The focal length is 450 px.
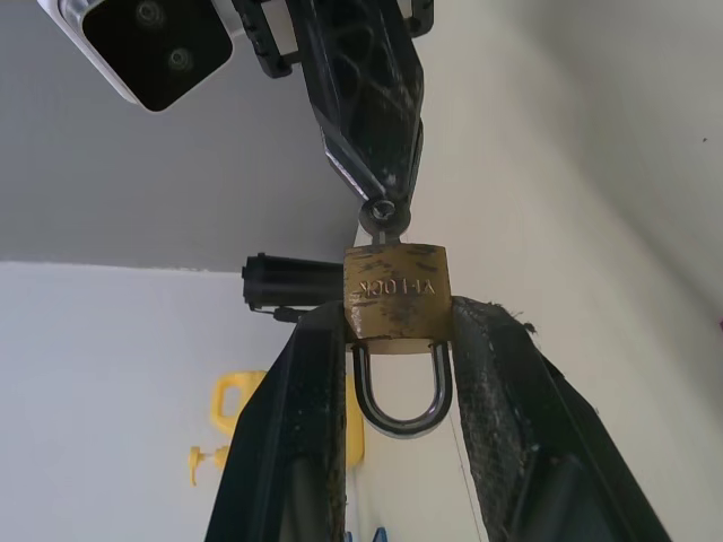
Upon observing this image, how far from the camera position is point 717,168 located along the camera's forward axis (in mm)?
140

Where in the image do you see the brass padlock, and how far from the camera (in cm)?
(394,295), 9.6 cm

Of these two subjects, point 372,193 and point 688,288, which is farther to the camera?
point 688,288

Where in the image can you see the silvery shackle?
[401,394]

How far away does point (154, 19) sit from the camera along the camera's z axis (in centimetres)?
13.6

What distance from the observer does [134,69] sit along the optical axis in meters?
0.141

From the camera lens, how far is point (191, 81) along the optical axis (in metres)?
0.150

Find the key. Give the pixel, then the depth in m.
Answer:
(383, 213), 0.104 m

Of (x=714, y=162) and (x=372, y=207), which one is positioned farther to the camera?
(x=714, y=162)

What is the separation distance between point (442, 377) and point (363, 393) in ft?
0.057

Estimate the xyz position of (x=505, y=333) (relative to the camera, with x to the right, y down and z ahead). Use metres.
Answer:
(0.025, 0.011, 0.077)

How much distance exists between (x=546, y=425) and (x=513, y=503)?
13mm

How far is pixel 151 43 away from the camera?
0.139 metres

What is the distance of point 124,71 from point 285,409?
130 millimetres

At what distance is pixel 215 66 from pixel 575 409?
15.0 cm

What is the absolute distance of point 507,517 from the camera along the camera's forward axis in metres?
0.065

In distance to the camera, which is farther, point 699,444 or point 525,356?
point 699,444

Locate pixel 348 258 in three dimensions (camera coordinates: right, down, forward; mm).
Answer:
(-3, -3, 101)

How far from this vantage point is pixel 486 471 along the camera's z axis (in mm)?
72

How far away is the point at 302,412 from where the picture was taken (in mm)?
64
